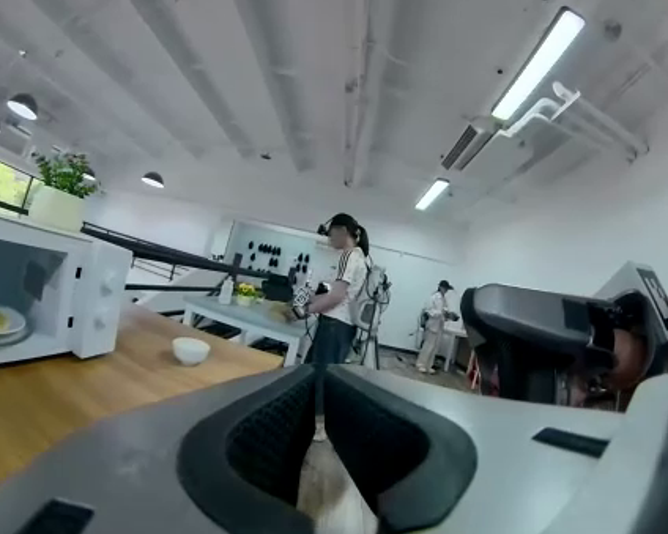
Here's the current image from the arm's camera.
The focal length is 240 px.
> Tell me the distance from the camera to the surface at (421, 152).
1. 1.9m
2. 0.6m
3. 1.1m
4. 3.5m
4. 3.5m
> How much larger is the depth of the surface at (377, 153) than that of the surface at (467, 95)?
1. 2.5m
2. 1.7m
2. 1.7m
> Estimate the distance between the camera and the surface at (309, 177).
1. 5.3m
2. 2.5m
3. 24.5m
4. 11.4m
1. 5.3m
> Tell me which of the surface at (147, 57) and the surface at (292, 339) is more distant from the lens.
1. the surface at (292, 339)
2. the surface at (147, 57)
2. the surface at (147, 57)
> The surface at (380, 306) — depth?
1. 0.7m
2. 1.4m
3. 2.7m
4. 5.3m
2. 1.4m
